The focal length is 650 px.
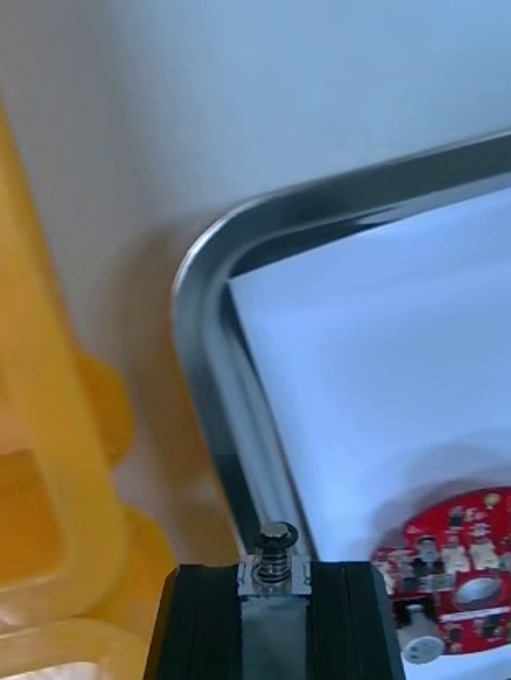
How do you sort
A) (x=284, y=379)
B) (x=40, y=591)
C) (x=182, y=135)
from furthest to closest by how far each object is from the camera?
(x=284, y=379) → (x=182, y=135) → (x=40, y=591)

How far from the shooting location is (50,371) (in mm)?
156

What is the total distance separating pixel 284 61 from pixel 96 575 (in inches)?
6.22

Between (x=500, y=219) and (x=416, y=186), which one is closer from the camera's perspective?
(x=416, y=186)

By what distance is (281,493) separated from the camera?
0.23 m

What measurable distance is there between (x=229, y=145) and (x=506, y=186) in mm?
93

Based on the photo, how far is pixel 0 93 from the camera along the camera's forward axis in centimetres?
19.6

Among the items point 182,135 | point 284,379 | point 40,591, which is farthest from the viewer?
point 284,379

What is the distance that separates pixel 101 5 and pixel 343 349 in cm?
13.6

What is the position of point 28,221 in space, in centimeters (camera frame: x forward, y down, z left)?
(14.8, -2.7, 5.2)

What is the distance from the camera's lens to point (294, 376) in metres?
0.23

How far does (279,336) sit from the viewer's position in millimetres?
224

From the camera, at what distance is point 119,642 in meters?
0.19

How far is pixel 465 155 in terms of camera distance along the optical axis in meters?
0.18

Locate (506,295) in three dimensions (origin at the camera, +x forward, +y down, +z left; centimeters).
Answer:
(22.5, -1.6, -8.9)

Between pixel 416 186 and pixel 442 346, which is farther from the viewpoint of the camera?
pixel 442 346

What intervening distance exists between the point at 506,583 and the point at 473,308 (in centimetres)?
11.4

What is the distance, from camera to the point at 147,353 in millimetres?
228

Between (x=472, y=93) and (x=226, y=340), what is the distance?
11.3cm

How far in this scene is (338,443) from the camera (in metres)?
0.24

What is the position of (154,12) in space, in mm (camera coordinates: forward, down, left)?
(189, -99, 31)

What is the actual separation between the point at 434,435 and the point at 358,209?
0.10m
